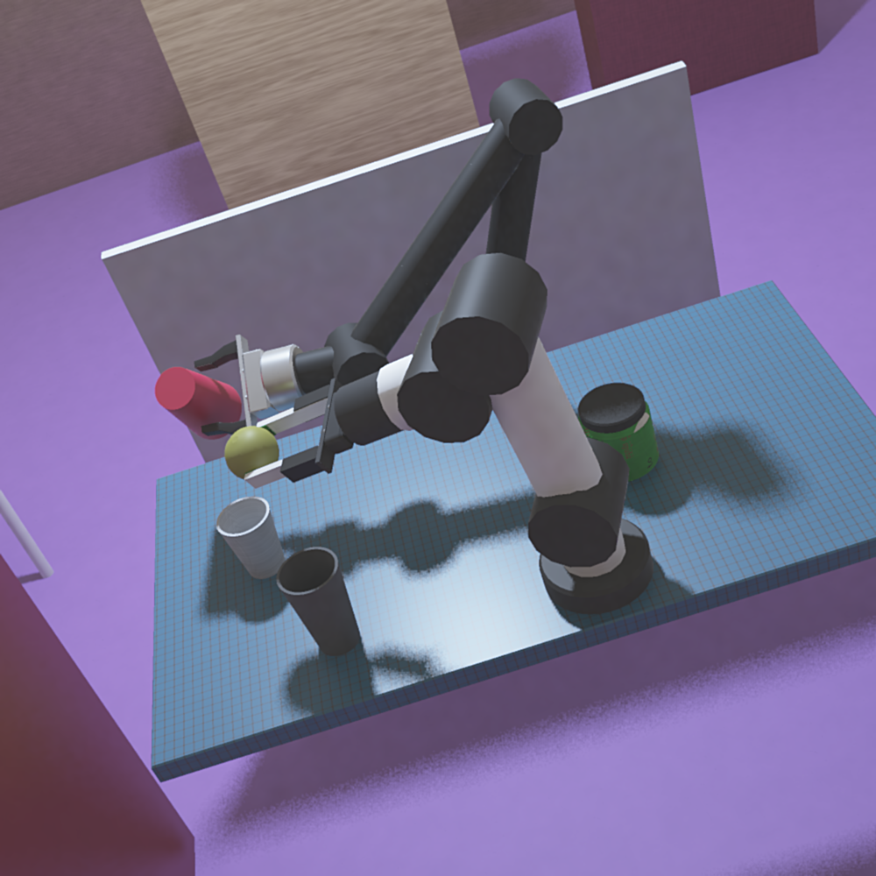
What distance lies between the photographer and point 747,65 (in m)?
3.855

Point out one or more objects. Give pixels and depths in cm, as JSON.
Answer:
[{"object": "cup", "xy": [252, 535], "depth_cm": 148.6}]

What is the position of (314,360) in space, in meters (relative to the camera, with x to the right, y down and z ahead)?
(-0.146, -0.092, 1.501)

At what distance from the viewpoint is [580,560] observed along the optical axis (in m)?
1.315

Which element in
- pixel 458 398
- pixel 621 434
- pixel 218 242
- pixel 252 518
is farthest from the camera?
pixel 218 242

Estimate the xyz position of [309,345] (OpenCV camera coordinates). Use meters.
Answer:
(-0.207, -0.149, 2.041)

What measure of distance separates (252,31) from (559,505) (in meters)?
2.101

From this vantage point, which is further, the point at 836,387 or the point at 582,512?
the point at 836,387

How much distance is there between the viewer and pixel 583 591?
4.390 feet

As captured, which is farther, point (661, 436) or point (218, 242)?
point (218, 242)

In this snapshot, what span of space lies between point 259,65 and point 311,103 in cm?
15.9

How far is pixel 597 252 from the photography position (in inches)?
79.83

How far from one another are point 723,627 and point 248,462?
1220 millimetres

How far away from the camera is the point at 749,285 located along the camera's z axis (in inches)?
120.75

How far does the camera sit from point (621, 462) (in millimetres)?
1333

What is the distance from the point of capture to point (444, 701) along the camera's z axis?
233.7 cm

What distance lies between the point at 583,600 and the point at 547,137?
1.737 ft

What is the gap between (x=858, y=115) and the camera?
3.537m
